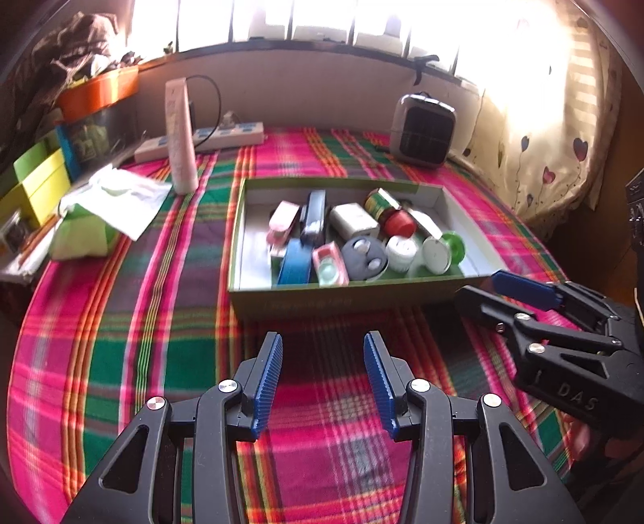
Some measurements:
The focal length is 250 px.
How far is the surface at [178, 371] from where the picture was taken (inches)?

5.4

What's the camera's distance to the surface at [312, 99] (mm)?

477

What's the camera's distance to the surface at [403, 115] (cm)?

35.0

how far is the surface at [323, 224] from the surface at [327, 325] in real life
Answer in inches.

3.3

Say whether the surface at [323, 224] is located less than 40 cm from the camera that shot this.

Yes.

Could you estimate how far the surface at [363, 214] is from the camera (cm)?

23.5

